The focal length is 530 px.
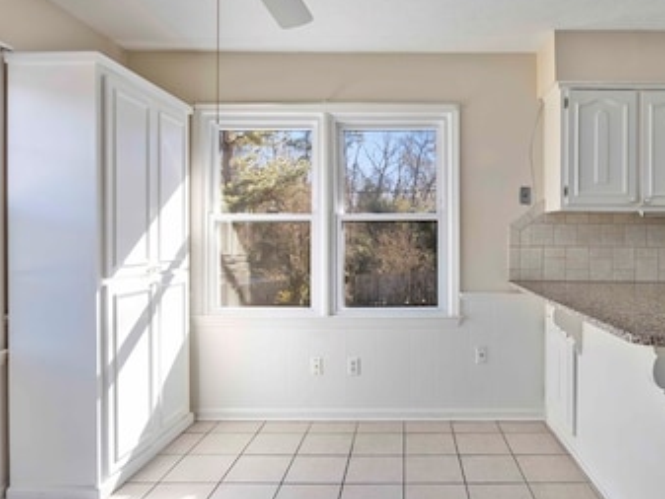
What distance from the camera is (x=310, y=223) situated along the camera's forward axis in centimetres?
366

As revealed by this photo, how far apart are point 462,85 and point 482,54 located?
25cm

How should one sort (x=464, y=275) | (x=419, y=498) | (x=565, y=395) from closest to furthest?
(x=419, y=498) < (x=565, y=395) < (x=464, y=275)

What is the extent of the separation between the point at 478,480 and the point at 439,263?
143cm

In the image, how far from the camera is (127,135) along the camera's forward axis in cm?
287

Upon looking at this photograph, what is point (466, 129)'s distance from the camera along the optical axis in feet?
11.3

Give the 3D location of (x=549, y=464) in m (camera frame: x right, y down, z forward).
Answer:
(1.17, 1.15, 2.70)

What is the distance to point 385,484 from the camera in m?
2.60

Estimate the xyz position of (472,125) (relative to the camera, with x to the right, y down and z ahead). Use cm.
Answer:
(96, -83, 345)

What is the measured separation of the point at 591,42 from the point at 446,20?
90 cm

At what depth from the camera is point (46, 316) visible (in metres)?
2.66

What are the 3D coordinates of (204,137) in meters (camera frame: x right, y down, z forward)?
(-0.81, -0.74, 3.69)

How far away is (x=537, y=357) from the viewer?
336 centimetres

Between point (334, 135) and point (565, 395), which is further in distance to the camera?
point (334, 135)

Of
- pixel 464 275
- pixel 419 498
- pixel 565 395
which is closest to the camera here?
pixel 419 498

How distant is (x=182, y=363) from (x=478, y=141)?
2.38m

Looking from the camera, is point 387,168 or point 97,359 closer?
point 97,359

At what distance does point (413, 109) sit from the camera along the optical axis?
3.48 metres

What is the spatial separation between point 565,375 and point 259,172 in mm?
2339

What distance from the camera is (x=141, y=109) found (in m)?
3.00

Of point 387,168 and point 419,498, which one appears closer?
point 419,498

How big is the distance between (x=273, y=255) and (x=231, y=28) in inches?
56.3

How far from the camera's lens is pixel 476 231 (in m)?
3.45
